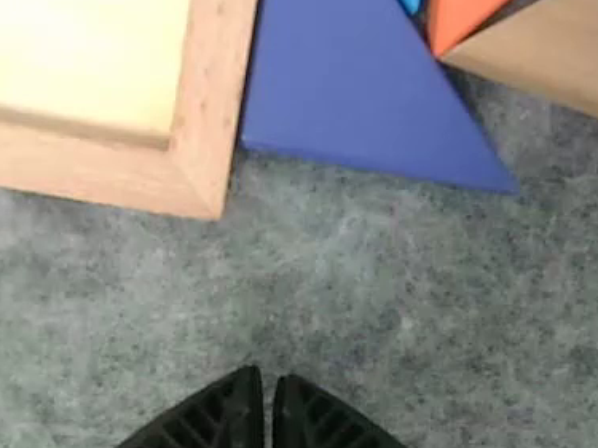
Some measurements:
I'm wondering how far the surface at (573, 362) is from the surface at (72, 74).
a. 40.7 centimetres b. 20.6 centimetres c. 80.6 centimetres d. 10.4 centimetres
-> d
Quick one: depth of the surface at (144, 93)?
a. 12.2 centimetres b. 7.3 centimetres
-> a
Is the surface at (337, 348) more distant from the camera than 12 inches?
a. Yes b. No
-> b
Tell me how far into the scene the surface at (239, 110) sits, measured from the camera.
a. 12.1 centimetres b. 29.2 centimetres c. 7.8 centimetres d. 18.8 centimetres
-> a
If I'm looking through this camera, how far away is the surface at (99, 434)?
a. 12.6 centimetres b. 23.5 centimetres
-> a
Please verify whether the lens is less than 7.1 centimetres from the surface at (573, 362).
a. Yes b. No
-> b
